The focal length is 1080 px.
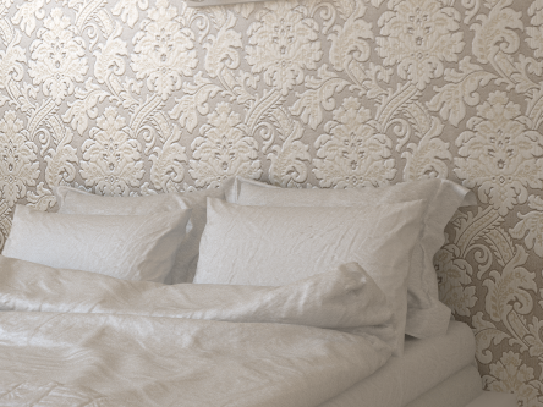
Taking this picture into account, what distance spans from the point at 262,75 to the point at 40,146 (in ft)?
2.51

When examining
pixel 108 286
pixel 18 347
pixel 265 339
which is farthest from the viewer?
pixel 108 286

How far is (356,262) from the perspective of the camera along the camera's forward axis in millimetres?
2248

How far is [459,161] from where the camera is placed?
247 cm

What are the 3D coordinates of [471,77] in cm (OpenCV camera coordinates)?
(46, -28, 243)

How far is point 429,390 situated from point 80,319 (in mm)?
722

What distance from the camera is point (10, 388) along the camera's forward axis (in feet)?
5.43

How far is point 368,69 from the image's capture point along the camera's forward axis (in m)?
2.57

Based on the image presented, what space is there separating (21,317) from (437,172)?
0.96m

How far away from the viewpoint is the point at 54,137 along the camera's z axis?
3.10 m

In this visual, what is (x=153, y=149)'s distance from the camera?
292 centimetres

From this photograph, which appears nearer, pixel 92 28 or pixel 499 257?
pixel 499 257

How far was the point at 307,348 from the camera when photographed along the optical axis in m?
2.01

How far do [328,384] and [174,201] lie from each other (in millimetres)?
966

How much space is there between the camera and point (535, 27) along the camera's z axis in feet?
7.68

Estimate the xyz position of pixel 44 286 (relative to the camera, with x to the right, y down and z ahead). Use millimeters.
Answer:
(-498, 177, 2475)

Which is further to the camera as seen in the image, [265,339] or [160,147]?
[160,147]

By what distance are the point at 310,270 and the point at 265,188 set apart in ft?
1.28

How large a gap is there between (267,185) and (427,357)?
0.63 metres

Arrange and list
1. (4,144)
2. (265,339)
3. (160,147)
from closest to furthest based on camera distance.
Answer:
(265,339), (160,147), (4,144)

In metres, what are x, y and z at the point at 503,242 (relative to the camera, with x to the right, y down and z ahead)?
(0.52, 0.09, 2.44)

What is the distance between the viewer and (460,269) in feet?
8.19

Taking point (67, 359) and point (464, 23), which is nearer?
point (67, 359)
